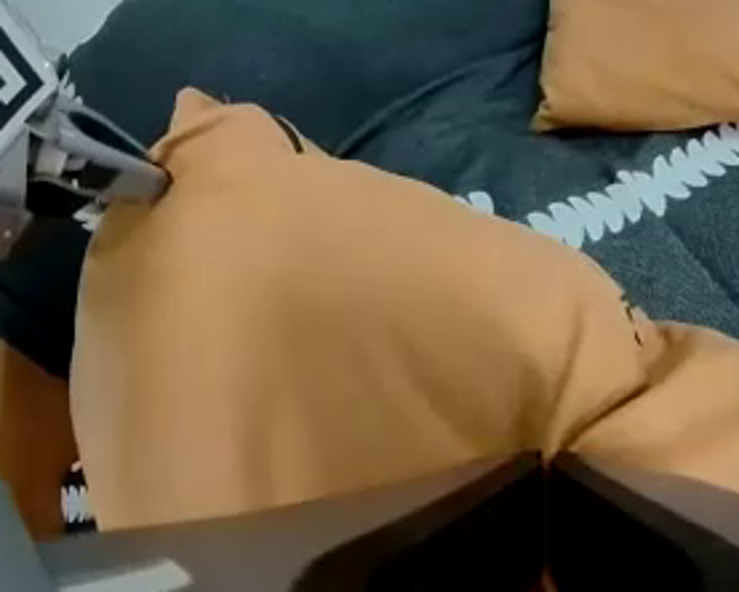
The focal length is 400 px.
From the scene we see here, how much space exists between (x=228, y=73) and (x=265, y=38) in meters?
0.054

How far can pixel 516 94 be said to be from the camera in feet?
1.293

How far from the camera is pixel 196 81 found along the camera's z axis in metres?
0.427

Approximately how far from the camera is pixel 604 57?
24.9 centimetres

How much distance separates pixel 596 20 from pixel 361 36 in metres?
0.247

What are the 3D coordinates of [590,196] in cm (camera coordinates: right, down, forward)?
(16.4, -7.8, 27.0)

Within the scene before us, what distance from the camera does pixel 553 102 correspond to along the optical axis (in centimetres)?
30.4

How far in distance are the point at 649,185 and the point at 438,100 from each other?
26.7 centimetres

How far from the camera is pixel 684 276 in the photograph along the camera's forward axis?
20.8cm

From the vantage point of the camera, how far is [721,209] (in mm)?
206

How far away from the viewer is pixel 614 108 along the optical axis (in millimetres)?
261

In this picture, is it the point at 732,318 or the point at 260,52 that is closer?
the point at 732,318

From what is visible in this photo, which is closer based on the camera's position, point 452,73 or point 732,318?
point 732,318

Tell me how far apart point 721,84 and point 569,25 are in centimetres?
14.4

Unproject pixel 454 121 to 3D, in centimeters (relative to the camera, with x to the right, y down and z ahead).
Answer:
(8.2, -18.9, 41.3)

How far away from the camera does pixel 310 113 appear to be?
1.486ft

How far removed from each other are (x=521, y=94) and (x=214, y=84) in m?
0.334

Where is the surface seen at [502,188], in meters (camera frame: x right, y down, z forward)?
(0.106, -0.091, 0.319)

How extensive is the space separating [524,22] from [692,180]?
28.2 centimetres

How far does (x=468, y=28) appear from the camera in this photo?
38.7cm
